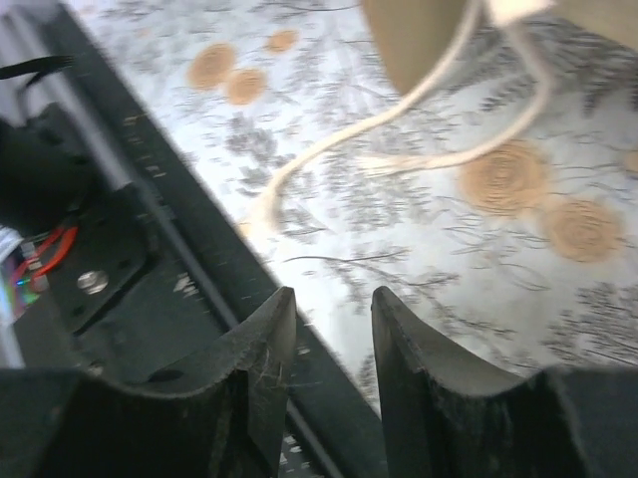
The z-distance from the camera to the spot at x=597, y=84 is 0.19 m.
The spot at x=244, y=386 lies at roughly 0.07 m from the camera.
From the lens, the spot at x=149, y=35 is about 0.35 m away.
The distance from the spot at x=203, y=297 to the spot at x=388, y=155 is 0.13 m.
